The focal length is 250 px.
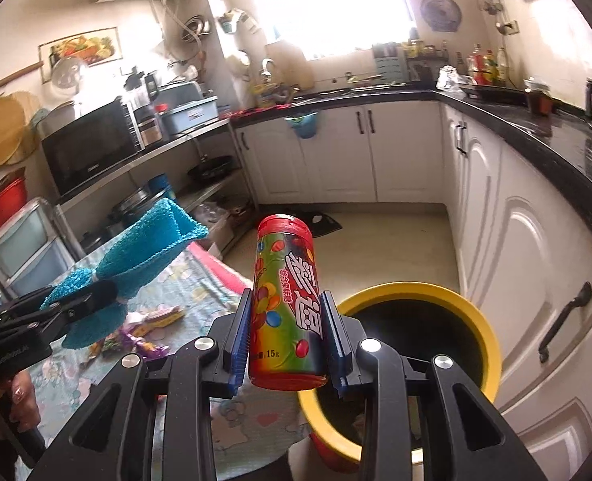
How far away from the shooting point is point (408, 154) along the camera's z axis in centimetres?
117.9

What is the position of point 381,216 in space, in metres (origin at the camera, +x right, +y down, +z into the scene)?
(0.529, -0.144, 1.468)

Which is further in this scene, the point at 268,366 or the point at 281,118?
the point at 281,118

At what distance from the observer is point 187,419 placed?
4.6cm

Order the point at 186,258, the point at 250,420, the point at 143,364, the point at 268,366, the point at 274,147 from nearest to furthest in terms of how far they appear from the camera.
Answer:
1. the point at 143,364
2. the point at 268,366
3. the point at 250,420
4. the point at 186,258
5. the point at 274,147

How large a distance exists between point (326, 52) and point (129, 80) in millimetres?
1387

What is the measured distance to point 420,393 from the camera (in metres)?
0.063

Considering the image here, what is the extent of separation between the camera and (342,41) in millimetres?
1364

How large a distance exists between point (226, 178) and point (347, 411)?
143.0 centimetres

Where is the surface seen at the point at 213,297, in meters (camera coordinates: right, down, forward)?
(-0.130, 0.091, 0.369)

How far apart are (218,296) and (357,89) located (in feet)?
4.614

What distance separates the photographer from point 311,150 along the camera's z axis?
1.393 m

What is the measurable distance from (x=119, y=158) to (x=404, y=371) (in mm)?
1089

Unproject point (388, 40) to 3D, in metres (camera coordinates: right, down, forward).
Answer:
(0.668, -1.394, 1.217)

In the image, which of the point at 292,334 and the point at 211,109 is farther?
the point at 211,109

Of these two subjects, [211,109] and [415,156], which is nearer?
[415,156]

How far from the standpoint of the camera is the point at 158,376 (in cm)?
6.3

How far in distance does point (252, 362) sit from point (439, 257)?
1.207 metres

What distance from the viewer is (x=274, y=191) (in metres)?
1.691

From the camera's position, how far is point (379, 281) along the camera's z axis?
1.071 m

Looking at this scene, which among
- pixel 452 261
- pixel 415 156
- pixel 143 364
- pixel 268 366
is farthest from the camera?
pixel 415 156

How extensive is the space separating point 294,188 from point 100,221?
124.1cm

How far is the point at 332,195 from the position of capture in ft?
5.040
